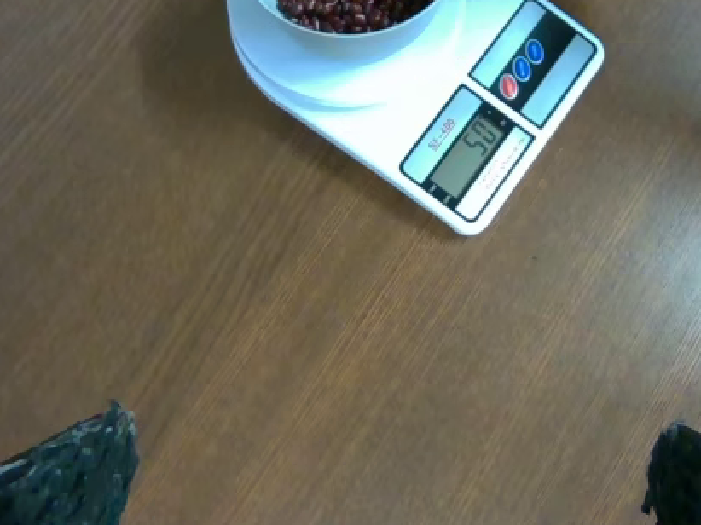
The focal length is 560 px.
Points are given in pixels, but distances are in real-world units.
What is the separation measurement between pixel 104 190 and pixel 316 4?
17.5cm

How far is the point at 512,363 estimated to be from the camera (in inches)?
12.50

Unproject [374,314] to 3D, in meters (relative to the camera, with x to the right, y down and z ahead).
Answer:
(0.015, 0.031, 0.331)

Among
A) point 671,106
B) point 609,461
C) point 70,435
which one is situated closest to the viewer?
point 70,435

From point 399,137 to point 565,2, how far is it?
15.5 centimetres

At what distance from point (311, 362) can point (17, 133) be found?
0.243 m

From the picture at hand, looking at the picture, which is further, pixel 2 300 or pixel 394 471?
pixel 2 300

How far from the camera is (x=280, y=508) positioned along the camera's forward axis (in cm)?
31.7

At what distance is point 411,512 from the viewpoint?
0.309 metres

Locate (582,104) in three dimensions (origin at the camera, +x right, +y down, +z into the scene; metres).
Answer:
(0.149, -0.101, 0.341)

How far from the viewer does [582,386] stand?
1.022ft

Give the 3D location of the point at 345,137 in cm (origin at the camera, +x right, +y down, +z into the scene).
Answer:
(-0.2, -7.4, 32.6)

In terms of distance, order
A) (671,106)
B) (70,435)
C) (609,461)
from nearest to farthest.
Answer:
(70,435)
(609,461)
(671,106)

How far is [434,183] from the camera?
12.65 inches

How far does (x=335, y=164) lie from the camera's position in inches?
13.79

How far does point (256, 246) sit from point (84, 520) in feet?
0.870

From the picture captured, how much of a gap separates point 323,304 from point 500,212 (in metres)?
0.122

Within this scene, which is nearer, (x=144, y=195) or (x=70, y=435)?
(x=70, y=435)

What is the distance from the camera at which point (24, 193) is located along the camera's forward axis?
0.368m

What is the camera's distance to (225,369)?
334 mm

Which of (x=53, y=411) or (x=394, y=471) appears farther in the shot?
(x=53, y=411)

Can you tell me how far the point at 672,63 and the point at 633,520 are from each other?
0.929 ft

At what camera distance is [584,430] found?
30.7 centimetres
